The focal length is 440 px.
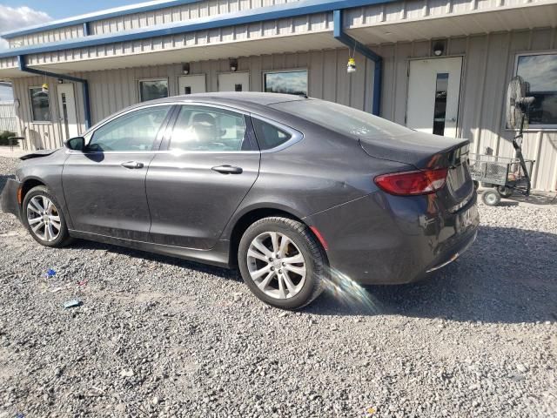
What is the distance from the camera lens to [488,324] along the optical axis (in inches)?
119

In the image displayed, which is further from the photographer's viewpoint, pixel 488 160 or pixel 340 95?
pixel 340 95

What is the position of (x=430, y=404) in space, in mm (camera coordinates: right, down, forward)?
(772, 993, 2219)

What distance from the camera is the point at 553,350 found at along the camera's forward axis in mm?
2684

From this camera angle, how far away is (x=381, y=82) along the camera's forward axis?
858cm

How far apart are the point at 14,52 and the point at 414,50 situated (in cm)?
1028

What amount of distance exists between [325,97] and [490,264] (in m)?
6.18

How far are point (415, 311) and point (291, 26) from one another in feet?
18.3

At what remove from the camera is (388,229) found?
2.79 m

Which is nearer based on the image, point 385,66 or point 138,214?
point 138,214

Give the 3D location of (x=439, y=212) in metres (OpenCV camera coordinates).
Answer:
(1.05, 0.02, 2.86)

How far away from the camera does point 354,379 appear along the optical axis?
244 cm

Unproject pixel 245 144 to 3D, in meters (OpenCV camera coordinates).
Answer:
(-0.25, -0.50, 3.37)

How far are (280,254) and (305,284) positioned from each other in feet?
0.94

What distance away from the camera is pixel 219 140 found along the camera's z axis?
352cm

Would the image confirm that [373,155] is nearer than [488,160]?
Yes

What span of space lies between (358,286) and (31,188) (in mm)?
3610

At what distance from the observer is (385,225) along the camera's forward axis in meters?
2.79

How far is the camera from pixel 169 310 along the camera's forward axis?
3.27 meters

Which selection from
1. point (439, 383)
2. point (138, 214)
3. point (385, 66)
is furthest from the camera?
point (385, 66)

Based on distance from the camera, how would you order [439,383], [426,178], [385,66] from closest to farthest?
1. [439,383]
2. [426,178]
3. [385,66]

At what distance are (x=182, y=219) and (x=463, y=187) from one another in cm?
220

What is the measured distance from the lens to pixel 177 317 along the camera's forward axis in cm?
316
